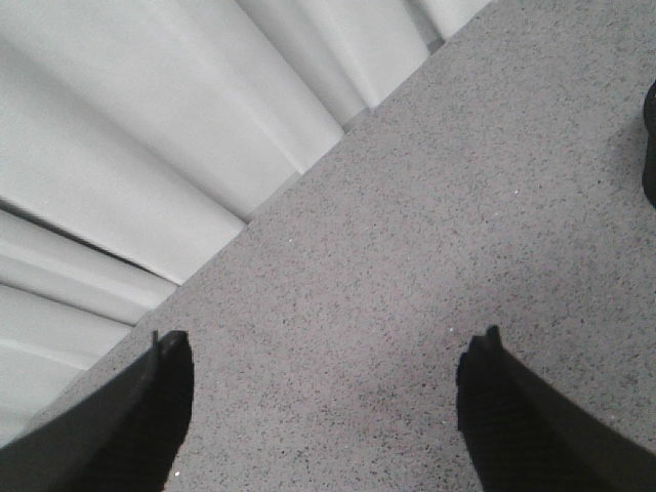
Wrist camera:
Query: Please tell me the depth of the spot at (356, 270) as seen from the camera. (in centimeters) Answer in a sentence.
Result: Along the camera's viewing axis, the spot at (356, 270) is 49.7 cm out.
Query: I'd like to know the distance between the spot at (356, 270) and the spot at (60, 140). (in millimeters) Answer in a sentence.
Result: The real-world distance between the spot at (356, 270) and the spot at (60, 140) is approximately 282 mm.
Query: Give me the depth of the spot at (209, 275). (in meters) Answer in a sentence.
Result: The spot at (209, 275) is at a depth of 0.577 m.
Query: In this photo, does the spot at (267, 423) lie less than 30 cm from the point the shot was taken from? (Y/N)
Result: N
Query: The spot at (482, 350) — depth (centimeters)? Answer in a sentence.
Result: The spot at (482, 350) lies at roughly 10.6 cm from the camera.
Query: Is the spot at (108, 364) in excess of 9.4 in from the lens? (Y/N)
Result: Y
